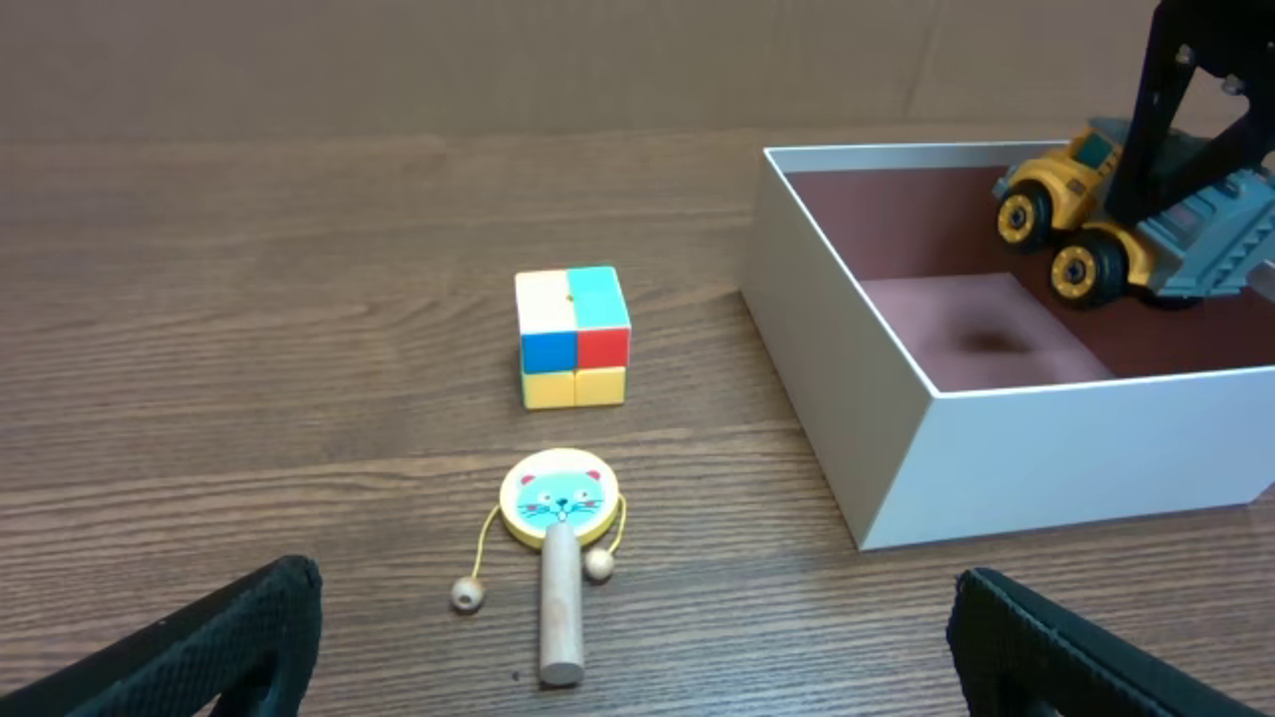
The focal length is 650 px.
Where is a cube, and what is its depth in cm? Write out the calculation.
Location: (572, 311)
Opposite edges: (571, 270), (579, 403)
Apparent span = √((579 - 571)² + (403 - 270)²) = 133 px
Actual span ≈ 6.5 cm
Distance = focal length · actual span / apparent span = 650 · 6.5 / 133 = 31.8 cm
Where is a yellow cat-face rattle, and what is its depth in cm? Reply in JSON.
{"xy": [560, 506], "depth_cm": 26.6}
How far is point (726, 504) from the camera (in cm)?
28.2
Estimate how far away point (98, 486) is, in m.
0.276
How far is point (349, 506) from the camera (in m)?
0.274
